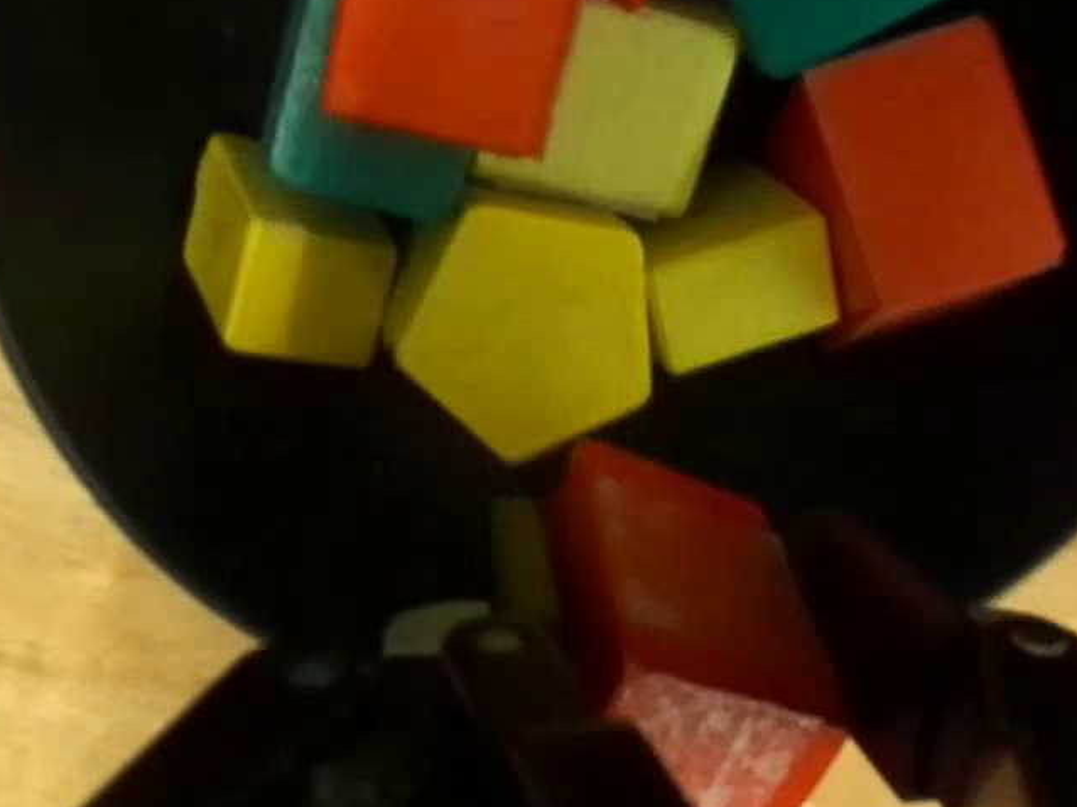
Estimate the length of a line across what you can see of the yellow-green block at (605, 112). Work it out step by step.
Real size ≈ 2.6 cm
Endpoints: (579, 202), (636, 11)
Size in pixels = √((636 − 579)² + (202 − 11)²) = 199 px
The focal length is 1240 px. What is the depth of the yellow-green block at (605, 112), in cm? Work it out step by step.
Distance = focal length × real size ÷ size in pixels = 1240 × 2.6 ÷ 199 = 16.2 cm
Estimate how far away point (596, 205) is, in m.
0.180
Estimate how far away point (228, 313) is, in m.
0.175
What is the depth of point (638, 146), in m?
0.175
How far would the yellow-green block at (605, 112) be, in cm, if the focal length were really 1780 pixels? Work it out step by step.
Distance = focal length × real size ÷ size in pixels = 1780 × 2.6 ÷ 199 = 23.3 cm
